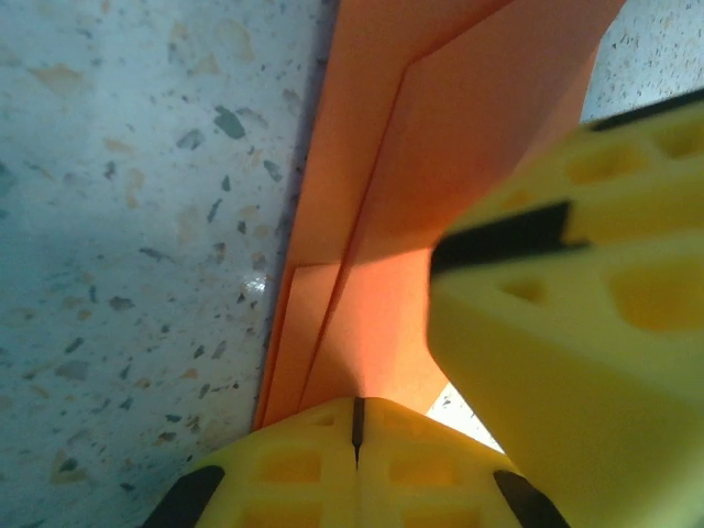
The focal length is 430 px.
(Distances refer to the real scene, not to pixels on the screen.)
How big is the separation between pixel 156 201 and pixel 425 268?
2.30 inches

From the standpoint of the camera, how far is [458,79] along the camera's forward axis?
83mm

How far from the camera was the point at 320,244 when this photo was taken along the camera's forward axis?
2.90 inches

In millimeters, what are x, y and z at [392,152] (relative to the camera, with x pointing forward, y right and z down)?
(78, 7, -20)

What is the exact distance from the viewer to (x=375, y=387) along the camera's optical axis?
0.096m

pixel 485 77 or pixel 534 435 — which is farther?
pixel 485 77

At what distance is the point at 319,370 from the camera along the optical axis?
83mm

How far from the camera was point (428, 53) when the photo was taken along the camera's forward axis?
0.076 metres

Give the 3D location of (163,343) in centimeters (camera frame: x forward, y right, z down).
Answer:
(6.1, -2.7, 1.2)

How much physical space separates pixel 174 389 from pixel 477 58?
3.22 inches

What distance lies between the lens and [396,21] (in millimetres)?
69

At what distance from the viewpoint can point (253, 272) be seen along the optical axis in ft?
0.221

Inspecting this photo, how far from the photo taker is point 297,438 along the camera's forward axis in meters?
0.070

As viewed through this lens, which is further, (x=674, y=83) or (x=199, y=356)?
(x=674, y=83)

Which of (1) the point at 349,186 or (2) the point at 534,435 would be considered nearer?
(2) the point at 534,435

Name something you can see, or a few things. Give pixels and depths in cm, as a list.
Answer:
- folded orange paper [440,165]: 8.8 cm

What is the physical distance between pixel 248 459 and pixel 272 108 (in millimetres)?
52

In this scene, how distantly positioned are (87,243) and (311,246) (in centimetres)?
3.3
